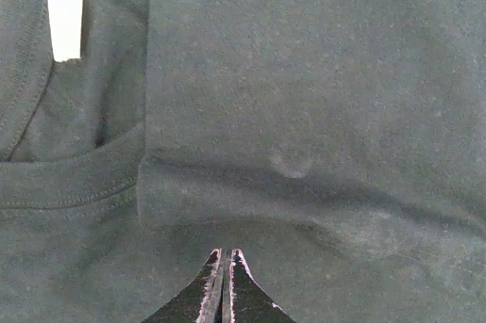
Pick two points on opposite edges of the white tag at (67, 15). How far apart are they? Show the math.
Real size ≈ 1.2 cm
Opposite edges: (49, 15), (82, 15)
Apparent size = 82 - 49 = 33 px
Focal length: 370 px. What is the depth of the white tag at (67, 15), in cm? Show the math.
Depth = focal length * real size / apparent size = 370 * 1.2 / 33 = 13.5 cm
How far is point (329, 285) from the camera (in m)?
0.179
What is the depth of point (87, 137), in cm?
15.4
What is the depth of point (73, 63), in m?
0.147
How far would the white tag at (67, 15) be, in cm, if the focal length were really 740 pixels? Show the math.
Depth = focal length * real size / apparent size = 740 * 1.2 / 33 = 26.9 cm
